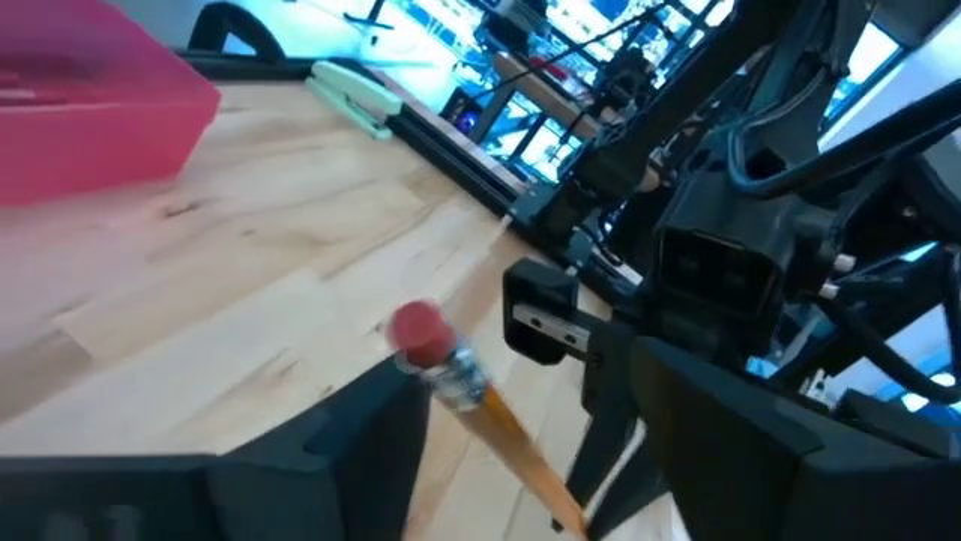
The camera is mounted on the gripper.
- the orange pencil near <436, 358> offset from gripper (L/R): 1.7 cm left
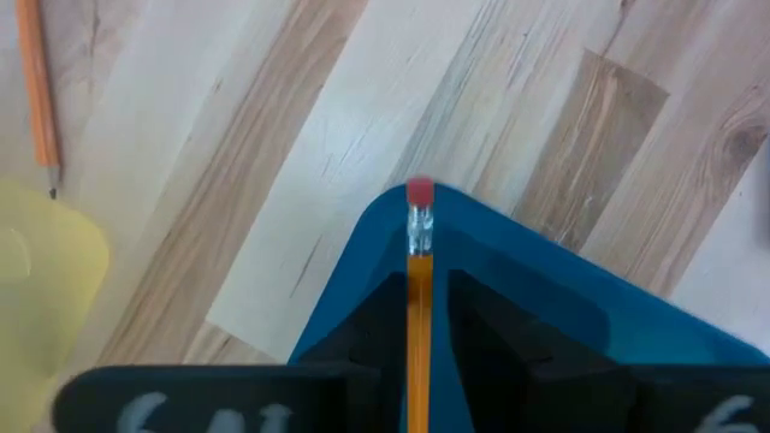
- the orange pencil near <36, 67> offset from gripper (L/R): 16.4 cm left
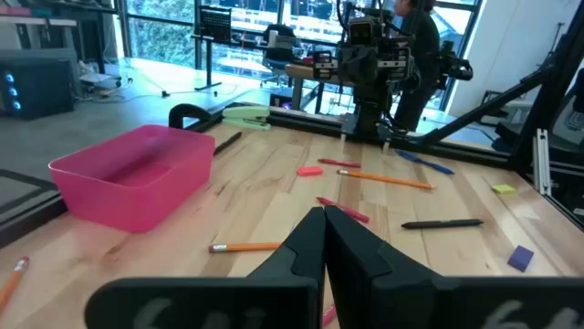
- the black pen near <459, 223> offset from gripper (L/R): 23.8 cm right
